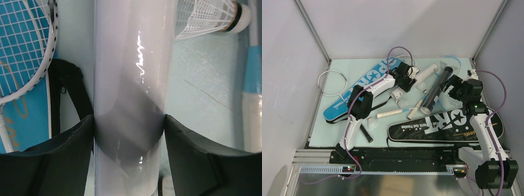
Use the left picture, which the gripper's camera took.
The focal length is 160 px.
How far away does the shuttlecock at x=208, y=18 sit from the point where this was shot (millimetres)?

Estimated at 129mm.

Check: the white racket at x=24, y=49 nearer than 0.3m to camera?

yes

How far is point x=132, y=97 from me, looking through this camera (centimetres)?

Depth: 11.5cm.

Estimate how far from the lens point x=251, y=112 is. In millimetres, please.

Point x=251, y=112 sits about 168mm away.

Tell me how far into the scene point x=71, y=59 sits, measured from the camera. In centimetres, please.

It's about 18.2cm away.

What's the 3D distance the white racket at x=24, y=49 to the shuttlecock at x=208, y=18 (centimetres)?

Around 17.6cm, point to point.

